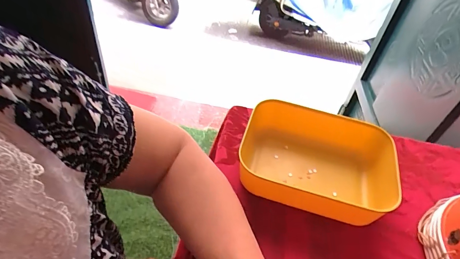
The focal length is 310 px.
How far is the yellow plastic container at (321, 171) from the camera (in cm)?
40.3
